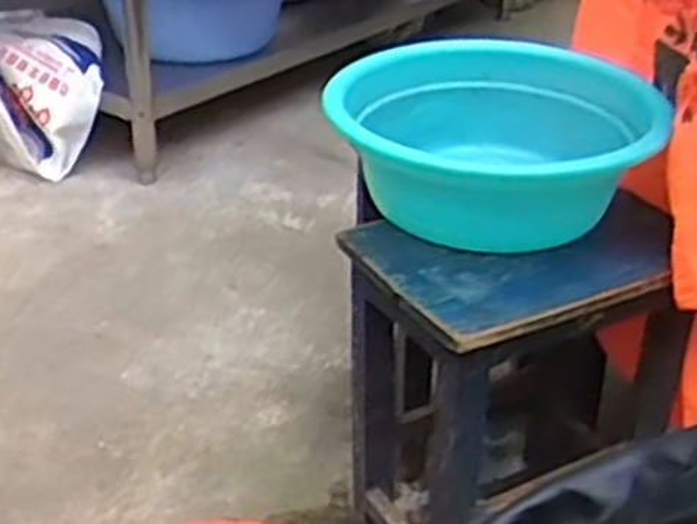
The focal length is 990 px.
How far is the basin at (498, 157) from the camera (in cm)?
105.5
